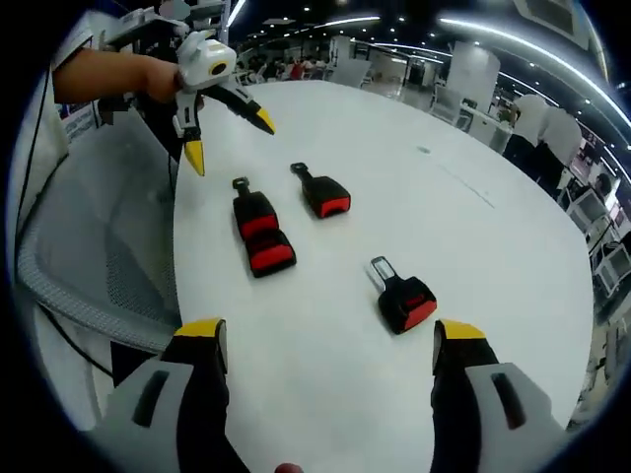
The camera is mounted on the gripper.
Estimate the camera's range to point (x=232, y=396). Measure in cm.
13 cm
Tell me if point (x=409, y=366) is beyond 10 cm from the camera. Answer yes or no.
yes
how far away is point (x=465, y=96) from point (x=216, y=248)
Measure in cm.
381 cm
Could you figure out which of point (x=371, y=350) and point (x=324, y=273) is farther away?
point (x=324, y=273)
